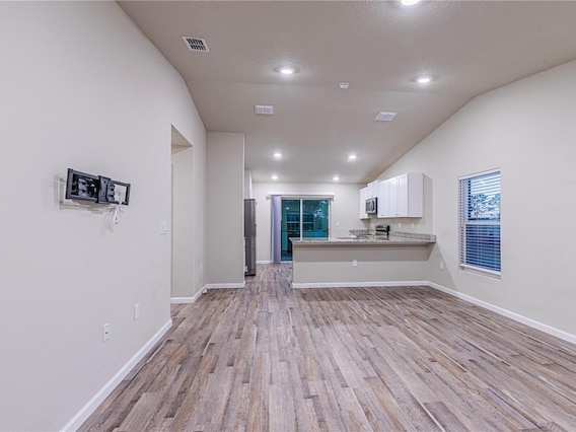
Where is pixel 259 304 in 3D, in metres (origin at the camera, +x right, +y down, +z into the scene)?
(-0.40, 1.26, 4.27)

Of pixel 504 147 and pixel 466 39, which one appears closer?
pixel 466 39

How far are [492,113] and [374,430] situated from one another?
4001 mm

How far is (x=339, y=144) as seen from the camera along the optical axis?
226 inches

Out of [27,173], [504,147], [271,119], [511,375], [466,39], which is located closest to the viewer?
[27,173]

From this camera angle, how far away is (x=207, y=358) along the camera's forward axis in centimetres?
262

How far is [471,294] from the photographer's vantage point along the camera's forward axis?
4229 millimetres

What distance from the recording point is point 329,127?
5.03m

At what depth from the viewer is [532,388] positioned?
2069mm

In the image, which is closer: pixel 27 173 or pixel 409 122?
pixel 27 173

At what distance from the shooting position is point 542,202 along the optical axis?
3133 millimetres

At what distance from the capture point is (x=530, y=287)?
10.8ft

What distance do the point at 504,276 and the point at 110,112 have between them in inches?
176

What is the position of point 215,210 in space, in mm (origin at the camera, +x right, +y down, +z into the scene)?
(-1237, -96, 5193)

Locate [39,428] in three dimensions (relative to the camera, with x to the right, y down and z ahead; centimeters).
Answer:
(-119, 102, 149)

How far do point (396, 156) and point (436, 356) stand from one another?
4.63m

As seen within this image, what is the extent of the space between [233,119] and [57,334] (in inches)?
149

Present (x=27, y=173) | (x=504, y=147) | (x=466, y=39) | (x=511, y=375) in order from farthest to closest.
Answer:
(x=504, y=147), (x=466, y=39), (x=511, y=375), (x=27, y=173)

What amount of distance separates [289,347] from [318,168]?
16.5 feet

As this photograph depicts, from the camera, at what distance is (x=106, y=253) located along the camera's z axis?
2104 millimetres

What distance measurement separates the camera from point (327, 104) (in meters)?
4.36

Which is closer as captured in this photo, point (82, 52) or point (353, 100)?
point (82, 52)

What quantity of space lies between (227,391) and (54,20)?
2429 mm
